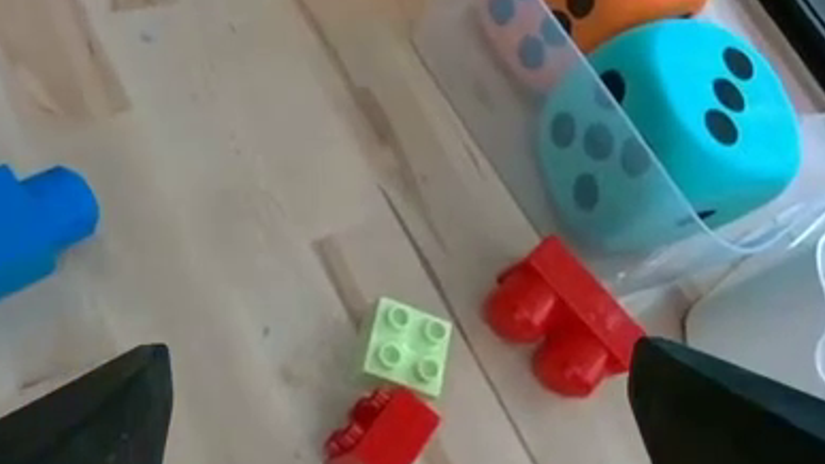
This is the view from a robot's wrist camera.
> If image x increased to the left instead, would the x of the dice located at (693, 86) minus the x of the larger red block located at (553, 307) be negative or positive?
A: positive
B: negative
B
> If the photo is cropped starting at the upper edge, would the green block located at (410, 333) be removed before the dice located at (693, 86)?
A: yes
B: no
B
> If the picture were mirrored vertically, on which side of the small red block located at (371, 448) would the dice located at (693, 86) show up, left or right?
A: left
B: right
B
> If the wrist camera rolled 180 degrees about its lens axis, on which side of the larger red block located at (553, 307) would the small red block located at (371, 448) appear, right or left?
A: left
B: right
B
